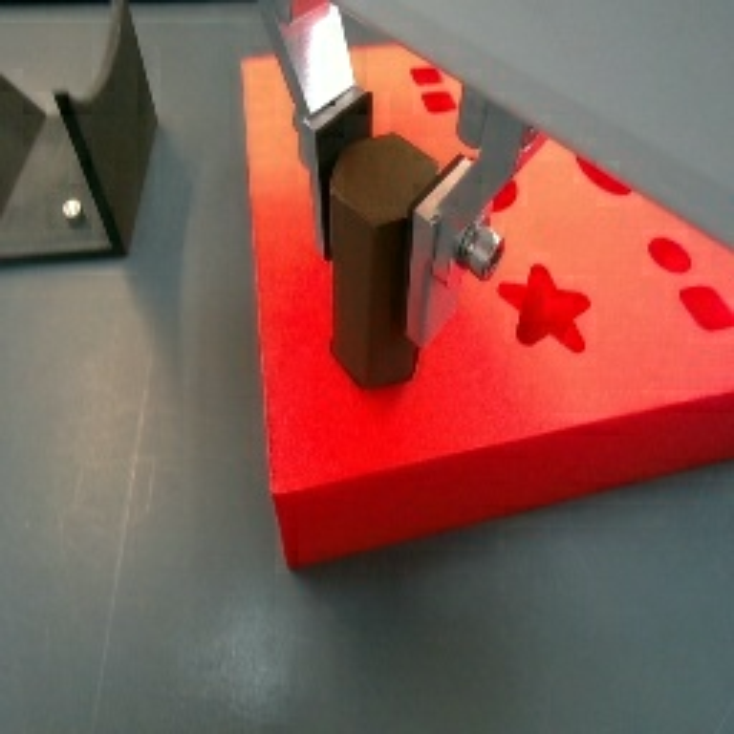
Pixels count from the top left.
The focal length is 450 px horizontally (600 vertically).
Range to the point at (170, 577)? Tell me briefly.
16.7cm from the camera.
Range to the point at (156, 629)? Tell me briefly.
15.8cm from the camera.
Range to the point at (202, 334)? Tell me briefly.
22.6cm from the camera.
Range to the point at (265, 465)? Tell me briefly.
19.1cm from the camera.
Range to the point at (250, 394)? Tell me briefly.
20.9cm from the camera.
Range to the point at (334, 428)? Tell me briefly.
14.4cm from the camera.
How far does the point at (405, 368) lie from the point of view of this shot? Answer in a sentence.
The camera is 14.9cm from the point at (405, 368).
